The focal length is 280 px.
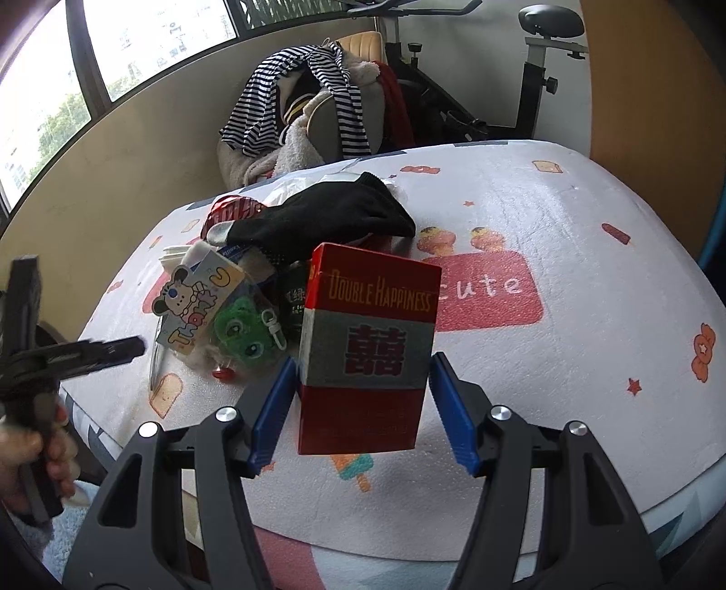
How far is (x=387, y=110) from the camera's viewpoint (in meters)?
0.748

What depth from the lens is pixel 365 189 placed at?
0.740ft

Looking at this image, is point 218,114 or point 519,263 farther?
point 218,114

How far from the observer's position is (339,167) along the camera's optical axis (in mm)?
469

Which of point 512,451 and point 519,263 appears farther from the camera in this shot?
point 519,263

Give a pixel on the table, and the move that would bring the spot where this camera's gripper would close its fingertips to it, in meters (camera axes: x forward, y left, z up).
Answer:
(589, 363), offset (0.000, -0.142, -0.009)

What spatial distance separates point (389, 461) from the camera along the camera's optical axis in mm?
132

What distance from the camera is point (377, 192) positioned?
0.230 meters

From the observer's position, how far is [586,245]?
193mm

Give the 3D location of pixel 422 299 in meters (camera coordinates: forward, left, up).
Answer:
(0.115, -0.025, -0.003)

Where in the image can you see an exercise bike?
[540, 54]

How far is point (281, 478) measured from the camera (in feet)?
0.447

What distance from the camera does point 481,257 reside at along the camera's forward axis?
219 mm

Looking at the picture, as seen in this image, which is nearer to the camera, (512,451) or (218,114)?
(512,451)

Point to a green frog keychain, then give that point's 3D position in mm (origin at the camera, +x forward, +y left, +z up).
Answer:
(240, 326), at (182, 86, -25)

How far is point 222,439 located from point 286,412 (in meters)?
0.036

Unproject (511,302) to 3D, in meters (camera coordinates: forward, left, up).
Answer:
(0.180, -0.105, -0.008)

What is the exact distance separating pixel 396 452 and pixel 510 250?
0.183 m

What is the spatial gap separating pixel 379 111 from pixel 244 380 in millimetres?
821

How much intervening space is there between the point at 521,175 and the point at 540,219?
0.351 ft

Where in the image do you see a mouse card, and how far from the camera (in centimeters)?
[199, 300], 16.7 centimeters
